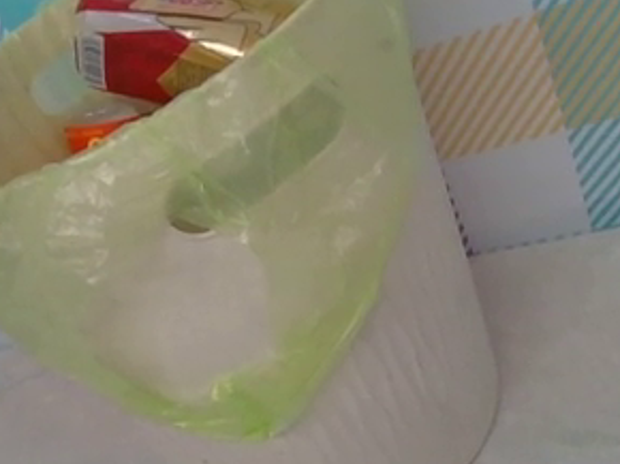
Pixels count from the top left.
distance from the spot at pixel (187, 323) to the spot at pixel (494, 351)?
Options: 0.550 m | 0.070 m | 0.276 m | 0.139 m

0.276 m

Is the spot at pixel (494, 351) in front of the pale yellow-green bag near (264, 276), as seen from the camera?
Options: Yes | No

No

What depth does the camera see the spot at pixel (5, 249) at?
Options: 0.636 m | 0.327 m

0.327 m

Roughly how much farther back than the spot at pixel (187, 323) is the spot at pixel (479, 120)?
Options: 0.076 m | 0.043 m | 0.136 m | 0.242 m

0.242 m

